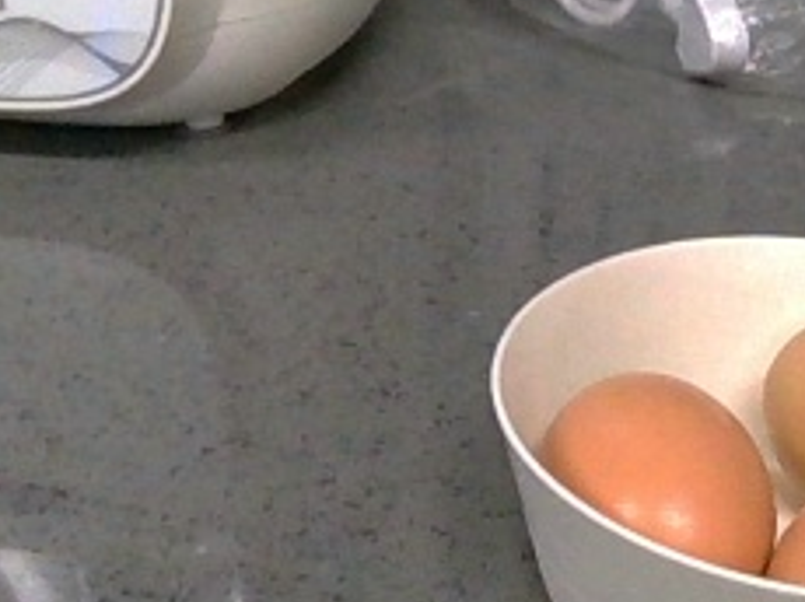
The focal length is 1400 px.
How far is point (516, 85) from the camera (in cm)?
52.2
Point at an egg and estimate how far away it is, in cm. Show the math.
Position in the image: (642, 446)
Endpoints: (565, 408), (775, 513)
Size in the image = √((775 − 565)² + (513 − 408)²) = 235 px
True size ≈ 4.2 cm
Distance from the camera = focal length × true size ÷ size in the image = 1400 × 4.2 ÷ 235 = 25.0 cm
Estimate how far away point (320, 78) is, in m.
0.524
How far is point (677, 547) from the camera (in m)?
0.230
